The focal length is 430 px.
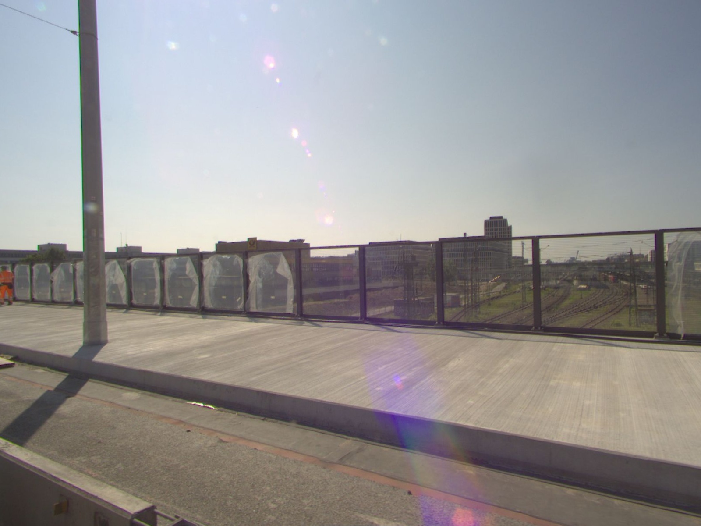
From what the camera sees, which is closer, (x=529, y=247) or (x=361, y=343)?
(x=361, y=343)

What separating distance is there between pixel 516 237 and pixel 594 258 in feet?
4.73

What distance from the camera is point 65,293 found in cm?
2091

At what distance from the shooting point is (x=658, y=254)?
7.33m

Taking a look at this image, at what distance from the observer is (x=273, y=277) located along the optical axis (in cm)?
1222

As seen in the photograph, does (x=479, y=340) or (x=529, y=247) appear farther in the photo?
(x=529, y=247)

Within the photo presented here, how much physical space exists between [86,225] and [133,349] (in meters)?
2.59

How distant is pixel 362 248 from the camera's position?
10476 mm

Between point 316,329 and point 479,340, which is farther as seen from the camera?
point 316,329

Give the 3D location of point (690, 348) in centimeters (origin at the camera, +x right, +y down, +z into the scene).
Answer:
(526, 127, 656)

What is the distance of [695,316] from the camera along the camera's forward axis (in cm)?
709

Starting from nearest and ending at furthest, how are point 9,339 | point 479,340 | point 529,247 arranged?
point 479,340, point 529,247, point 9,339

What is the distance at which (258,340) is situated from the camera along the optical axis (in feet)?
27.3

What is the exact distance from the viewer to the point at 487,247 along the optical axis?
8.94 m

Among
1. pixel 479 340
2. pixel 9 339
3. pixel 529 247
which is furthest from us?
pixel 9 339

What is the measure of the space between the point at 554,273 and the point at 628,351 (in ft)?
6.97

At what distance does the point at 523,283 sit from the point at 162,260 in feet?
38.3

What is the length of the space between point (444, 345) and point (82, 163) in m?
7.77

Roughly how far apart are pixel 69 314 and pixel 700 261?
54.2ft

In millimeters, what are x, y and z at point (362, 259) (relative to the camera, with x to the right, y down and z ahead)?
(302, -85, 10483)

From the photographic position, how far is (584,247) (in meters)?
8.00

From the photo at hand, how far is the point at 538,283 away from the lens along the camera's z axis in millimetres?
8306

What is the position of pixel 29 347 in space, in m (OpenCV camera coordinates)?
(-6.25, 1.59, 8.42)
